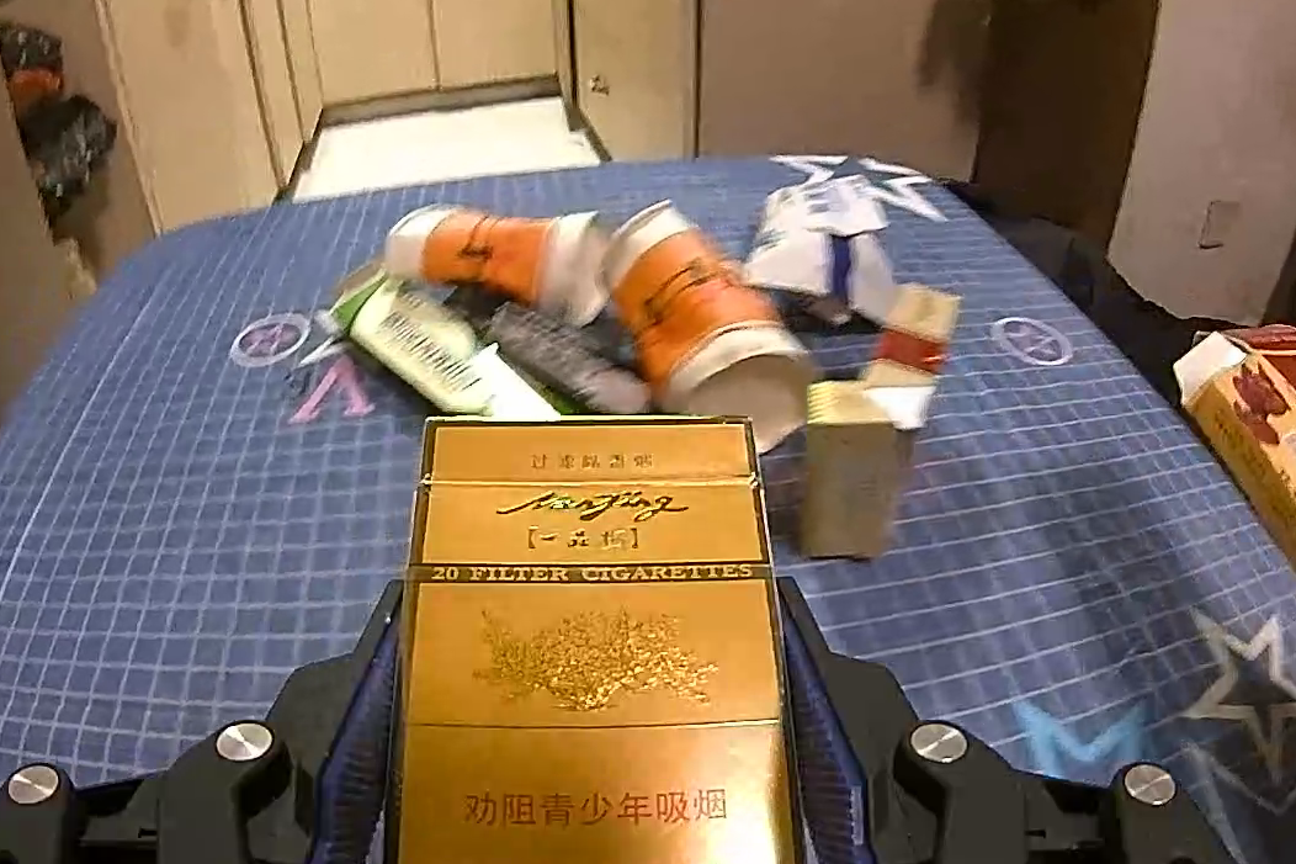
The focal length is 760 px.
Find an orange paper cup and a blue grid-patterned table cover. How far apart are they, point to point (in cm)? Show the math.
Orange paper cup: at (716, 349), depth ~ 24.8 cm
Blue grid-patterned table cover: at (182, 515), depth ~ 26.2 cm
Offset across the image ~ 21.0 cm
Depth offset = 26.2 - 24.8 = 1.4 cm
Total distance = sqrt(offset across the image**2 + depth offset**2) = sqrt(21.0**2 + 1.4**2) = 21.0 cm
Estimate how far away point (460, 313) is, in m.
0.318
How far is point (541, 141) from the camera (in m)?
2.051
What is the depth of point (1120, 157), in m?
0.830
